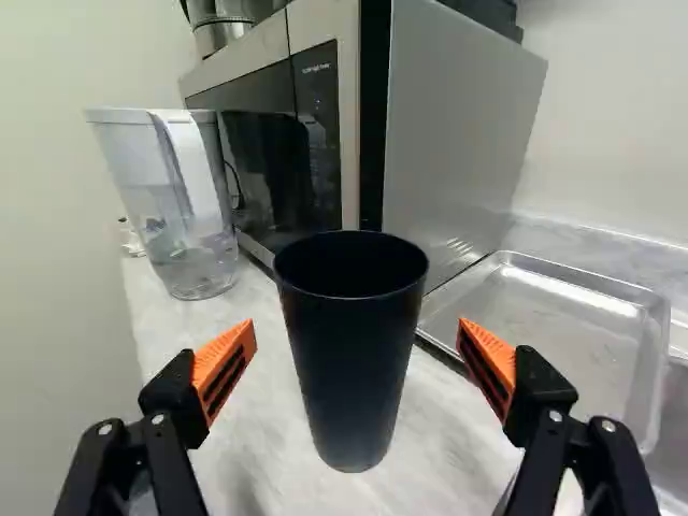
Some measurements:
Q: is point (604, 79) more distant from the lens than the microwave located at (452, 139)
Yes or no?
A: yes
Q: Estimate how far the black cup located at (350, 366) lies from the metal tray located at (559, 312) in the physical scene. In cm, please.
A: About 36.9 centimeters, straight-line.
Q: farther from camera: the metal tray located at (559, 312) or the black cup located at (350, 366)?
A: My answer is the metal tray.
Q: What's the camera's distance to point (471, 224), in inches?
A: The camera is 14.4 inches from point (471, 224).
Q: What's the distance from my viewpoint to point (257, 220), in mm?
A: It's about 398 millimeters away.
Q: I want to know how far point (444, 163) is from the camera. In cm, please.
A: 26.7 centimeters or so.
